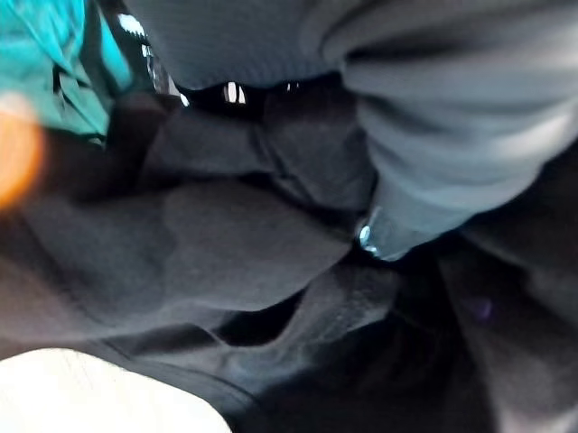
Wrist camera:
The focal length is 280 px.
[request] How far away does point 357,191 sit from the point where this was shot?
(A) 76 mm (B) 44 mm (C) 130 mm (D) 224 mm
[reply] A
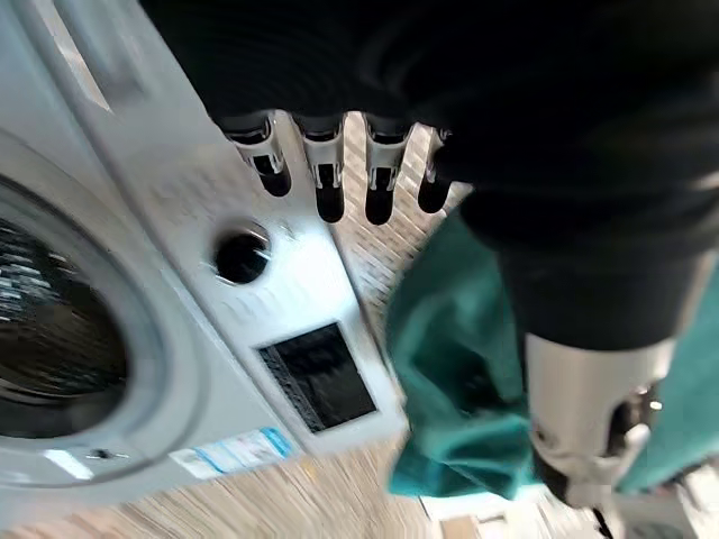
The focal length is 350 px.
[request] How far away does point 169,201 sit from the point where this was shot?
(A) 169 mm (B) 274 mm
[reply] B
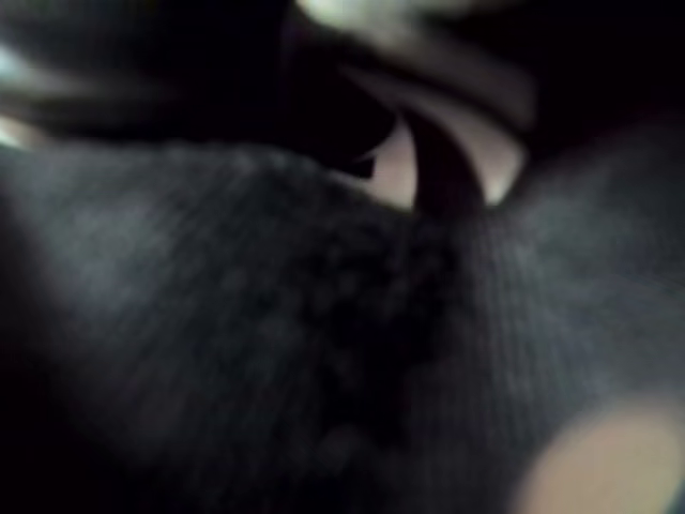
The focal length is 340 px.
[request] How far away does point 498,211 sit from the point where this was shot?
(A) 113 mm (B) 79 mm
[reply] B
